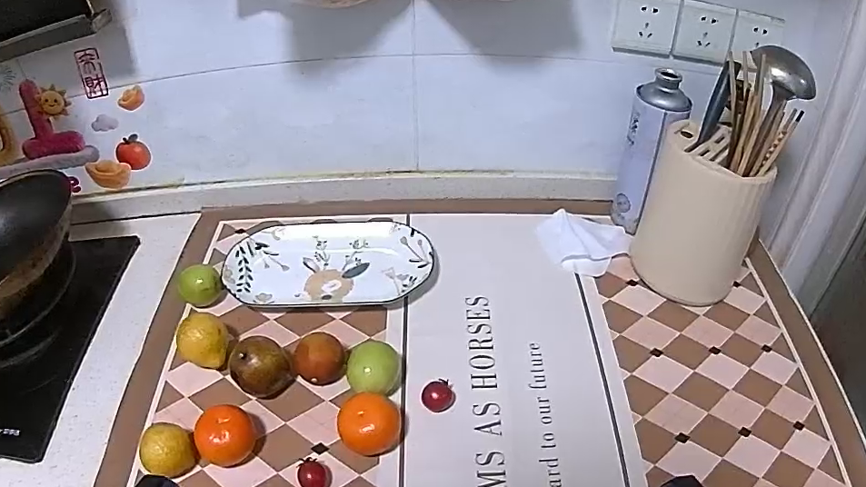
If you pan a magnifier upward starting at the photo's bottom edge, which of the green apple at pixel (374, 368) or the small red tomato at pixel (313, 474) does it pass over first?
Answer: the small red tomato
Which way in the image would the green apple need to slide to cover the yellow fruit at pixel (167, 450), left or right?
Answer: left
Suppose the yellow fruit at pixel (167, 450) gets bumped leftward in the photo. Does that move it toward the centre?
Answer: no
